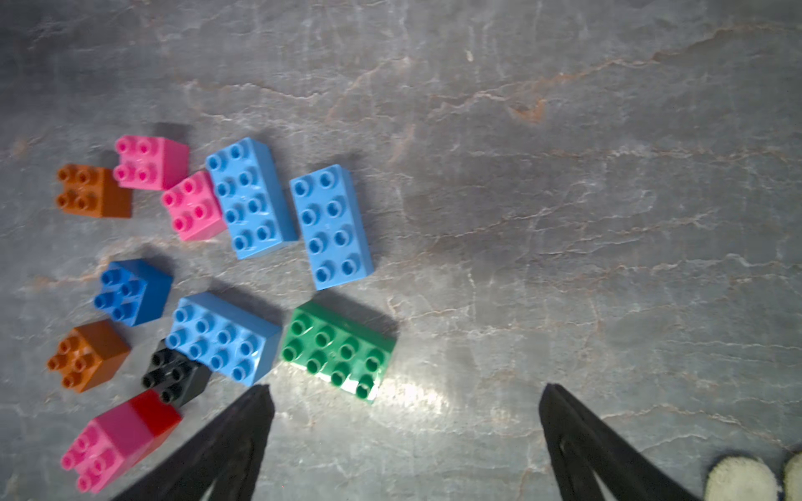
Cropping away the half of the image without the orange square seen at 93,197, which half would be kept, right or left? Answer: left
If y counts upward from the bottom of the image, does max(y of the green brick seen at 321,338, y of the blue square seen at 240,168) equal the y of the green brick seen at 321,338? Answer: no
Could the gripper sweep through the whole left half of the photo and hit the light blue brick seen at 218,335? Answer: yes
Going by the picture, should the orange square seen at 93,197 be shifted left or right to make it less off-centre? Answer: right
